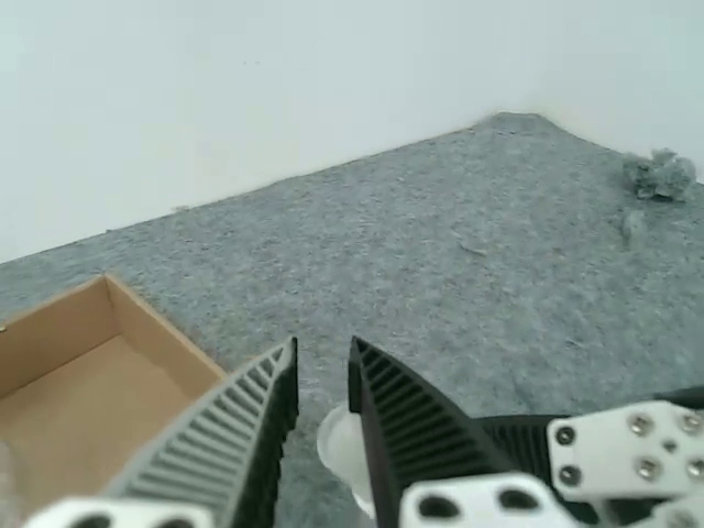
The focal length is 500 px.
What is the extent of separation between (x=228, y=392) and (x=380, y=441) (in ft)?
0.113

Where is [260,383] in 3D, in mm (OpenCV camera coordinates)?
(-19, 27, 112)

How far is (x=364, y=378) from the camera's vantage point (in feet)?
0.374

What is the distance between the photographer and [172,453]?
86 mm

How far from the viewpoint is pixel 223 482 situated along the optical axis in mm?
80

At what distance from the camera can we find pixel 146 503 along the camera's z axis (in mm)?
73

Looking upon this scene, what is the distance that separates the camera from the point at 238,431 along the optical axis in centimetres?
9.3

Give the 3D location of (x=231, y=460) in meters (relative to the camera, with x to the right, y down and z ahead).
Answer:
(-0.019, 0.034, 0.085)

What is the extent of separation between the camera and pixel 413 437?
0.288 ft

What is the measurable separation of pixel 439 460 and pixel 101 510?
5.1cm

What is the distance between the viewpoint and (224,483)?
0.080 m

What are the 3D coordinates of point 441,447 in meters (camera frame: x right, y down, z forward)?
(0.016, 0.031, 0.083)

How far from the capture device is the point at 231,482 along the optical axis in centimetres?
8.0

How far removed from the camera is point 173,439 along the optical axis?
89mm
